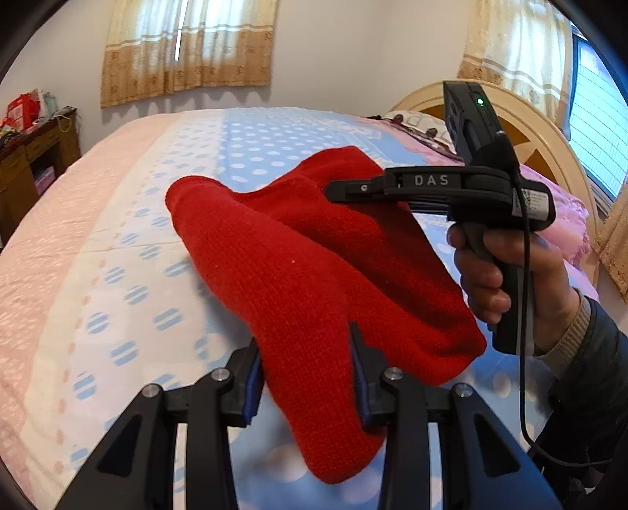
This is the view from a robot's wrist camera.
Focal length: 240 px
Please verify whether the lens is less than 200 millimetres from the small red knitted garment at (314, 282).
yes
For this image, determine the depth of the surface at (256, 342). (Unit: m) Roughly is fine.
approximately 0.10 metres
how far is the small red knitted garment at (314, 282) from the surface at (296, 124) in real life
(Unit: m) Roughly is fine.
approximately 0.91 metres
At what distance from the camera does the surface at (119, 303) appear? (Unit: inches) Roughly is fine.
approximately 8 inches
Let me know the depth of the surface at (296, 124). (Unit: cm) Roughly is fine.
approximately 82 centimetres
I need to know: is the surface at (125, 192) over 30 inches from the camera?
no
